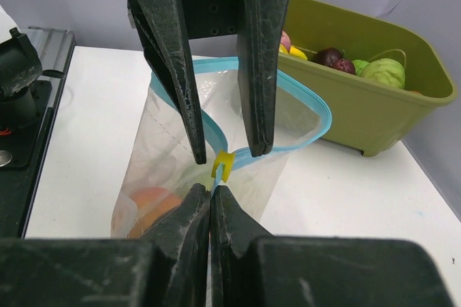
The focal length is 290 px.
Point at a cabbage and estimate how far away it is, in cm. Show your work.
Position in the image: (384, 69)
Opposite edges: (367, 65), (404, 76)
Size in the image = sqrt((404 - 367)^2 + (76 - 65)^2) = 39 px
True size: about 7.0 cm
Depth = focal length * true size / size in the image = 290 * 7.0 / 39 = 52.1 cm
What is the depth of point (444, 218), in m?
0.52
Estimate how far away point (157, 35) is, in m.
0.11
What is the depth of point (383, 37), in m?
0.64
